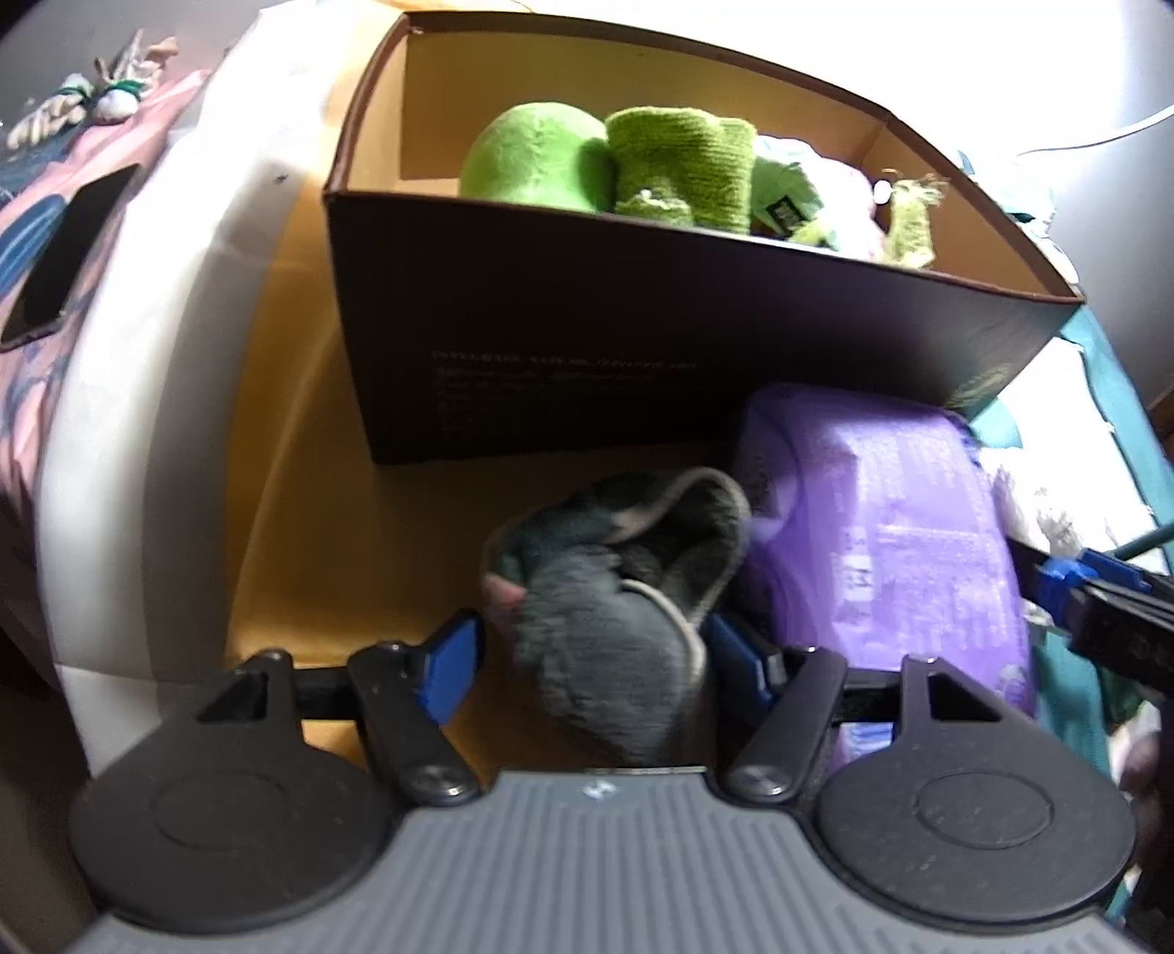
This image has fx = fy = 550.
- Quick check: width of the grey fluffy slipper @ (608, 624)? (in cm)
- 6 cm
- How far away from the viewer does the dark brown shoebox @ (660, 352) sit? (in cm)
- 15 cm
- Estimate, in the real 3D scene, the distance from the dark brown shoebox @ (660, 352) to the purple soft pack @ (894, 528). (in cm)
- 8 cm
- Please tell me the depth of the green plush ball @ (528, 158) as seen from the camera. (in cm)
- 19 cm
